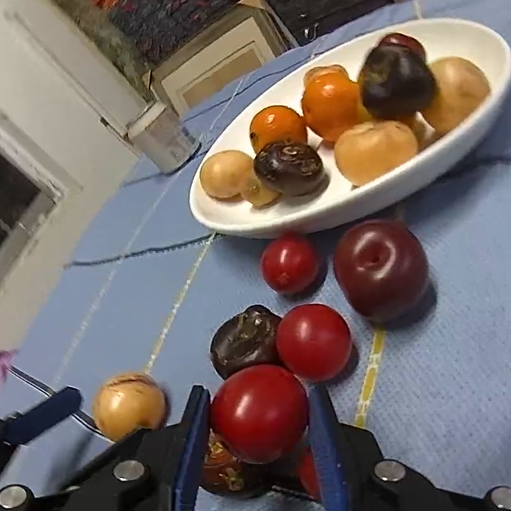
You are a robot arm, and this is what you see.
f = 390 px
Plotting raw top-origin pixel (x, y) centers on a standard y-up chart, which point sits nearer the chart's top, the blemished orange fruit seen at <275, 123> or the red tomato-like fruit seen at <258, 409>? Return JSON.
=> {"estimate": "the red tomato-like fruit"}
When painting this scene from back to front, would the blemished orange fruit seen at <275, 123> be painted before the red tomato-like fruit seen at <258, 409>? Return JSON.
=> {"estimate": "yes"}
